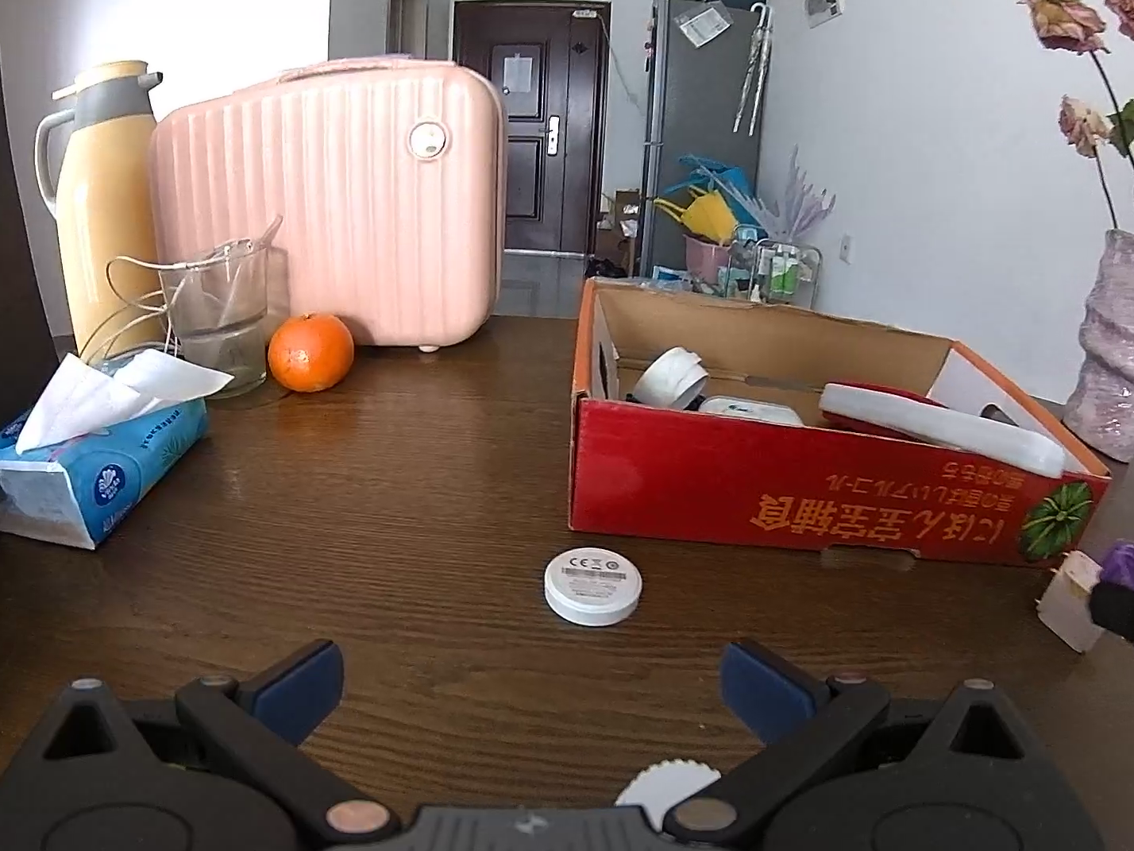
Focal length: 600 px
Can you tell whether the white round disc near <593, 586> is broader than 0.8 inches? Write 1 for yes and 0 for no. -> 1
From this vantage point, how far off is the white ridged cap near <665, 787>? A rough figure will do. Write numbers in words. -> Six inches.
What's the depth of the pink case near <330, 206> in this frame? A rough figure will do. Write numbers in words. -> Sixteen inches.
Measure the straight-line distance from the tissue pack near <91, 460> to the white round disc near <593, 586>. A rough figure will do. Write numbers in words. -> Ten inches.
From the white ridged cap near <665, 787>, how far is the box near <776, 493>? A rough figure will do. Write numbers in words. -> Six inches.
